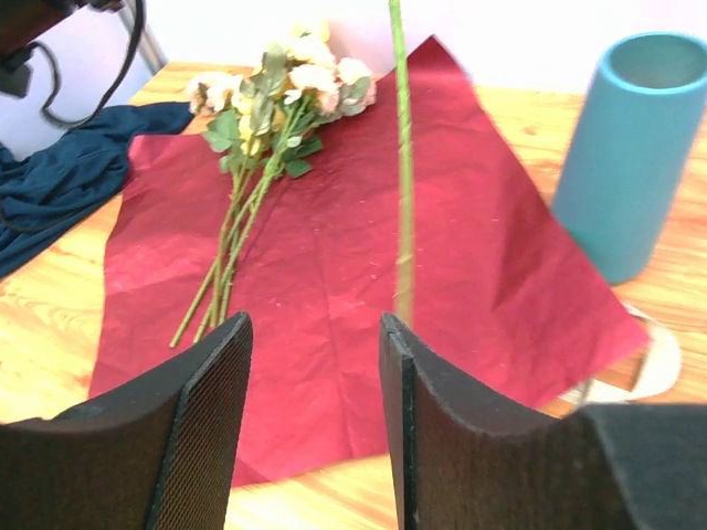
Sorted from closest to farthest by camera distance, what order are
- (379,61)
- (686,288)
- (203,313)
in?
(686,288) → (203,313) → (379,61)

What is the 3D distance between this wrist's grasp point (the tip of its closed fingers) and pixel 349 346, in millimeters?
331

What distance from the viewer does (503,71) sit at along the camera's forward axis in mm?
663

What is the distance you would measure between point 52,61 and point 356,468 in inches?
29.84

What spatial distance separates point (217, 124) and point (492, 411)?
2.241ft

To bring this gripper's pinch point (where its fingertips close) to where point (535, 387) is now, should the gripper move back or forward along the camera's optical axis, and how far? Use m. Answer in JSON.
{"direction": "forward", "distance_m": 0.252}

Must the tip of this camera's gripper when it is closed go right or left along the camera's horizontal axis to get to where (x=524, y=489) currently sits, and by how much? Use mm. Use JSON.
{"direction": "right", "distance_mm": 29}

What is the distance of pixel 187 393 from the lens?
8.4 centimetres

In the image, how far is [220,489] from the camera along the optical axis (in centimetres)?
10.9

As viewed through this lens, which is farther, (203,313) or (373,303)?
(203,313)

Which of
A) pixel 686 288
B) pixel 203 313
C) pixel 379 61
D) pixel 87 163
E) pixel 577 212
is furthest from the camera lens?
pixel 379 61

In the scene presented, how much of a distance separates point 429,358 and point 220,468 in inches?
2.13

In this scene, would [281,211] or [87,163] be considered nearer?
[281,211]

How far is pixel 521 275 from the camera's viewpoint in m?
0.461

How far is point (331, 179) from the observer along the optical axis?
24.79 inches

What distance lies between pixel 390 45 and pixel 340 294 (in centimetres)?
40.7

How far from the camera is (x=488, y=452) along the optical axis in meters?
0.050

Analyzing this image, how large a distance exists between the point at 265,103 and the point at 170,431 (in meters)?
0.648

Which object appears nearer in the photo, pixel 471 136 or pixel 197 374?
pixel 197 374

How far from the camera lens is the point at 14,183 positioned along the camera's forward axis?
0.674 metres

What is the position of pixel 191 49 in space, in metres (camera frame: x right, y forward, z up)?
(-0.305, 0.875, 0.406)

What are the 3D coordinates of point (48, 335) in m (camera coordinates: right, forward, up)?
(-0.371, 0.558, -0.085)

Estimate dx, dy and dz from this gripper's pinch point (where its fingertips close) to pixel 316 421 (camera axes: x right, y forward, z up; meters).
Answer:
(-0.022, 0.282, -0.123)

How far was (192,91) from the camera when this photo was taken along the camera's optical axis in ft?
2.392

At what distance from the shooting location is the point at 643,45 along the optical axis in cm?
34.4

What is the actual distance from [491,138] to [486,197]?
102mm

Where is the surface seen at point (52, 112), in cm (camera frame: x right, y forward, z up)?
(-50.4, 76.7, 25.6)
